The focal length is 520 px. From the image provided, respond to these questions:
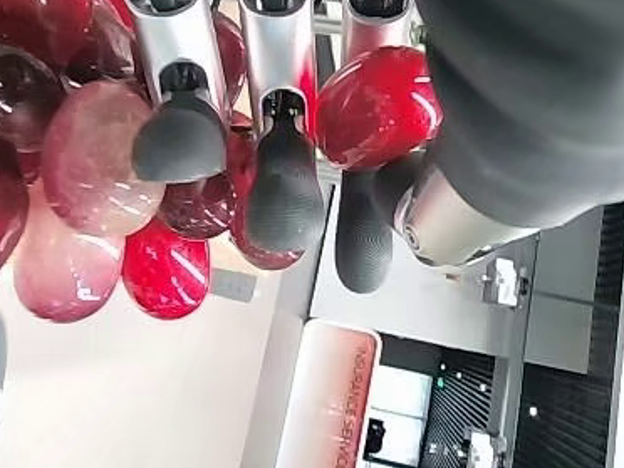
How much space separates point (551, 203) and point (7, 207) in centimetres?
11.4

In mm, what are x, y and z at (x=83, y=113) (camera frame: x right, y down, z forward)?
(-41, -21, 99)

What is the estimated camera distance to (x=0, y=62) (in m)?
0.120

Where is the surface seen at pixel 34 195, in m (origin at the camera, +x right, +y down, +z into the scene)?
(-0.066, -0.009, 0.131)

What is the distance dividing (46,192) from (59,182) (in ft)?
0.056

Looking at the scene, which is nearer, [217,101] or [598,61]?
[598,61]

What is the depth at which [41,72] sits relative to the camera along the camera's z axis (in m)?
0.121

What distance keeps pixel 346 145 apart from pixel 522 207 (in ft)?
0.176

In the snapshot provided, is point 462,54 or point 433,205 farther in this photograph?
point 433,205

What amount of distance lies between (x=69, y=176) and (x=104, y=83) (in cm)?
2.1

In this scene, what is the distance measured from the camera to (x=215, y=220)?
0.440 ft

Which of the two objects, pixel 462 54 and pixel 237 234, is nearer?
pixel 462 54

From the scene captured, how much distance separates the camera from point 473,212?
9.0 centimetres

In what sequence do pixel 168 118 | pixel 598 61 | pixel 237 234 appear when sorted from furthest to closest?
pixel 237 234
pixel 168 118
pixel 598 61

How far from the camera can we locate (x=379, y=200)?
13.1 centimetres

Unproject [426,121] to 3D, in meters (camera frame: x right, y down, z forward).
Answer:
(0.026, -0.026, 0.120)

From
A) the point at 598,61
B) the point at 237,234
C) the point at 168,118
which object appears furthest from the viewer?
the point at 237,234

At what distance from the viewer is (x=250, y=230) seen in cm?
10.6

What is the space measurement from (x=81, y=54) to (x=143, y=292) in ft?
0.193

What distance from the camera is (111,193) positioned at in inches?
3.92

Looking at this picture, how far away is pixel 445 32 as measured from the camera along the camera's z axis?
0.234 feet

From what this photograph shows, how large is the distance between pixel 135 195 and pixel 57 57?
0.045 metres

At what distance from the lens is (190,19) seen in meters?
0.096
